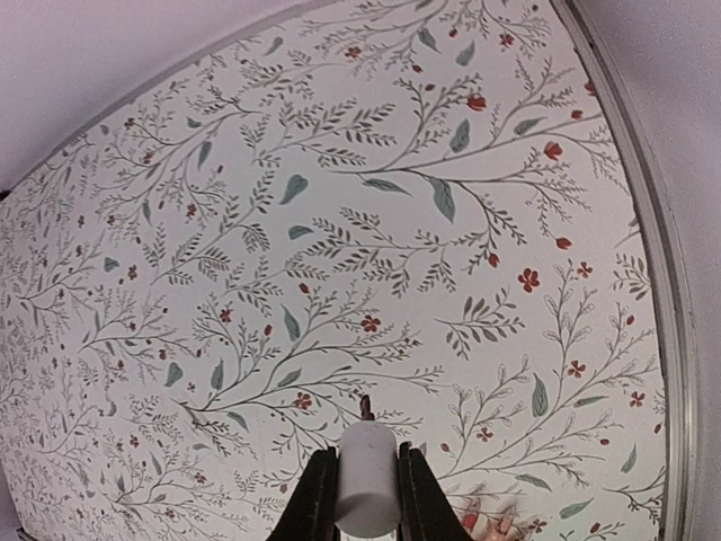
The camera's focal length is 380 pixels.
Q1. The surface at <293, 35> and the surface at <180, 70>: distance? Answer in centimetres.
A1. 15 centimetres.

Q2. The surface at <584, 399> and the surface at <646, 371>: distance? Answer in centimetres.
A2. 6 centimetres.

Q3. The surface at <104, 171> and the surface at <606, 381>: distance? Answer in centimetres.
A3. 59 centimetres.

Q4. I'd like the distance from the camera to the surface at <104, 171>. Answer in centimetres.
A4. 41 centimetres.

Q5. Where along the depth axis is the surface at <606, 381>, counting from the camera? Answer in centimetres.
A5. 25 centimetres.

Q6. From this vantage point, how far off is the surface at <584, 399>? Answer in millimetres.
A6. 250 millimetres.

